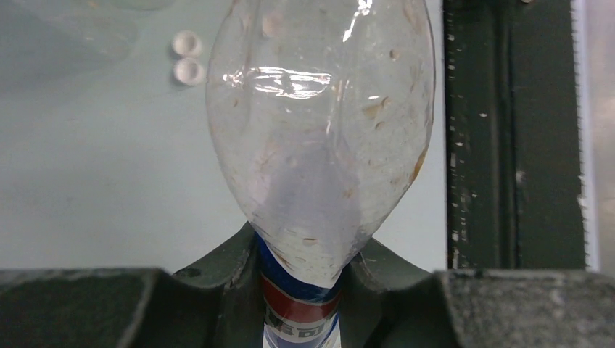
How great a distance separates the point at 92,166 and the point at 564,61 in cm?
54.9

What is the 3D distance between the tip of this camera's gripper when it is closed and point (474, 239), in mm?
238

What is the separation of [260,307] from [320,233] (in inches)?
1.21

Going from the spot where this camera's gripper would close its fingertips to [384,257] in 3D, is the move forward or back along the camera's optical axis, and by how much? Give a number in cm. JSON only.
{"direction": "back", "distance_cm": 6.3}

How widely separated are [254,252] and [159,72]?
37.4 centimetres

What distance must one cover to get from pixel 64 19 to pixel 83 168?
17.2 cm

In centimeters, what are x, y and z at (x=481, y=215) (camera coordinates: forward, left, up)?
(31.2, -17.4, -4.1)

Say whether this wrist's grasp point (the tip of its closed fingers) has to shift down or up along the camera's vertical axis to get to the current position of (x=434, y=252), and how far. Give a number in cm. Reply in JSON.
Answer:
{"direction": "down", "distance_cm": 6.2}

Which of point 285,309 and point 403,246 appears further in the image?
point 403,246

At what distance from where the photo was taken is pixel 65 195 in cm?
39.4

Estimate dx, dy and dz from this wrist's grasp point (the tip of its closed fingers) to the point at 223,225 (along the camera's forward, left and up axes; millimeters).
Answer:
(207, 96, -41)

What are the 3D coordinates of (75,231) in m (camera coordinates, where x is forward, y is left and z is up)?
(0.387, 0.294, -0.071)

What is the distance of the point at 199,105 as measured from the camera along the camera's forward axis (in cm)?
37.5

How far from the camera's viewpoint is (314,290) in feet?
0.286

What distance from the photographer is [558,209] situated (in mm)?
300

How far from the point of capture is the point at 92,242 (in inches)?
15.01

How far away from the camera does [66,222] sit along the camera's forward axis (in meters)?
0.390

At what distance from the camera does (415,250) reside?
1.055 ft

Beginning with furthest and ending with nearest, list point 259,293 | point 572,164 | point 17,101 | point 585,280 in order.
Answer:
point 17,101 > point 572,164 > point 259,293 > point 585,280

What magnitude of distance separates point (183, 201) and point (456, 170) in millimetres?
306

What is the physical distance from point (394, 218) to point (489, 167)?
0.109m

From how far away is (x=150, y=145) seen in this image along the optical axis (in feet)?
1.249

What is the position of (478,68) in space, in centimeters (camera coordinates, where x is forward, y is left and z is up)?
(32.6, -17.8, 11.2)

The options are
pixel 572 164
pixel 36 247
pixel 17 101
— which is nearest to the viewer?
pixel 572 164

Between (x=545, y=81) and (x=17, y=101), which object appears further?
(x=17, y=101)

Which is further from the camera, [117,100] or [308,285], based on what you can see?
[117,100]

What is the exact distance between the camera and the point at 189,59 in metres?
0.376
